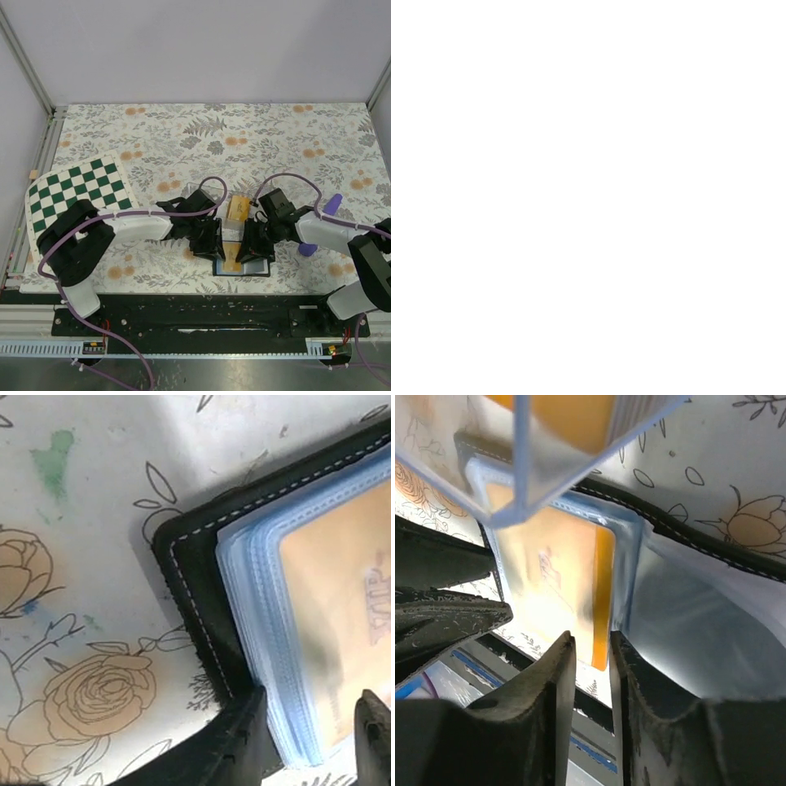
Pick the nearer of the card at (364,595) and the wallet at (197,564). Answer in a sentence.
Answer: That's the wallet.
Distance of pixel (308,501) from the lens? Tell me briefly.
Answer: Somewhere near 119 millimetres.
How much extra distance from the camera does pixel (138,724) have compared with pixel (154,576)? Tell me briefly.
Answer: 21 millimetres.
